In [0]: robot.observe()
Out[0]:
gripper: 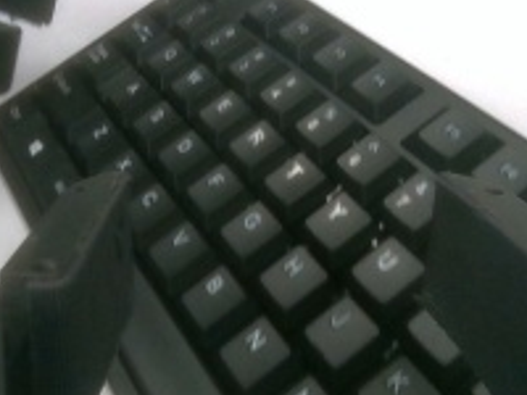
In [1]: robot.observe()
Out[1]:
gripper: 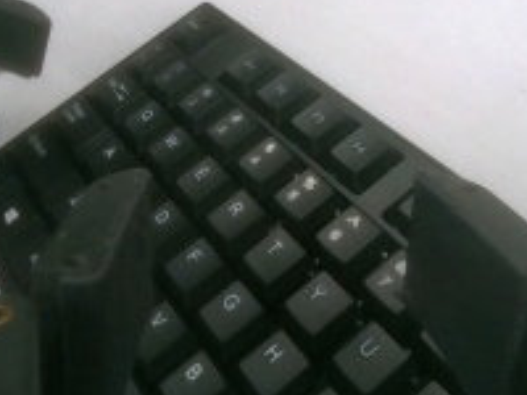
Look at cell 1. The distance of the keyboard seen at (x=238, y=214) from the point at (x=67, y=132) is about 82 mm.
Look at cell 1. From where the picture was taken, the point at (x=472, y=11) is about 230 mm away.
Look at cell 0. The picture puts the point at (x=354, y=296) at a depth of 147 mm.
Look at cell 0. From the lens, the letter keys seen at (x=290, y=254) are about 151 mm away.
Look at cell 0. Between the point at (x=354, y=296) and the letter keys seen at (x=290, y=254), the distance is 19 mm.
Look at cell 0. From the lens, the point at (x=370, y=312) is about 144 mm away.
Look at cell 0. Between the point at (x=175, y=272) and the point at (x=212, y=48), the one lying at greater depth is the point at (x=212, y=48).
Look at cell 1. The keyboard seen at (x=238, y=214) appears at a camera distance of 171 mm.
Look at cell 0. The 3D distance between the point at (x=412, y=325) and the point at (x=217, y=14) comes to 137 mm.
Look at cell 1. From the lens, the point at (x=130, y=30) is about 271 mm away.
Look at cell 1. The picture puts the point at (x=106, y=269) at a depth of 69 mm.
